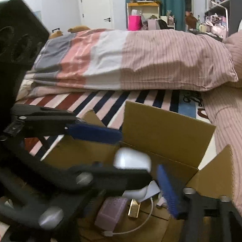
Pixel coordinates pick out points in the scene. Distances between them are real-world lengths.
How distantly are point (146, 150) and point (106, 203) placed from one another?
118 mm

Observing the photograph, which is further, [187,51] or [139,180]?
[187,51]

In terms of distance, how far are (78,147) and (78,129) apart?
1.63 inches

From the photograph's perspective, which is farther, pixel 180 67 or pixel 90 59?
pixel 90 59

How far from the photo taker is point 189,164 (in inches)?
6.36

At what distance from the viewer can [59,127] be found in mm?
116

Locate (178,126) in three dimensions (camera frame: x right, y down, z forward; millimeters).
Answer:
(74, 6, 156)

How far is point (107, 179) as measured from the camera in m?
0.064

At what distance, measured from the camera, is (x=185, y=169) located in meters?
0.169

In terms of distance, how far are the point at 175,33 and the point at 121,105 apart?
0.392 meters

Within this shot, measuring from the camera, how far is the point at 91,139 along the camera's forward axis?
134mm

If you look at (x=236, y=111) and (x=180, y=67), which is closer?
(x=236, y=111)

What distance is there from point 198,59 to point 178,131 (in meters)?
0.342

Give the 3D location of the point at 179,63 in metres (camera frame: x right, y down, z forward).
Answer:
(0.192, -0.199, 0.370)

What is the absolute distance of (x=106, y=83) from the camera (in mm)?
505

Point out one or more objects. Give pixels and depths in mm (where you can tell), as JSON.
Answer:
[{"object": "purple block", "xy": [110, 212], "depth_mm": 181}, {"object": "white cable", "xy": [129, 231]}, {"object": "open cardboard box", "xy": [167, 132], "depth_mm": 166}, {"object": "pink quilt", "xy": [150, 58], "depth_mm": 422}]

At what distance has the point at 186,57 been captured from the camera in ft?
1.185

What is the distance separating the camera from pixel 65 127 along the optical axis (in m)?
0.122
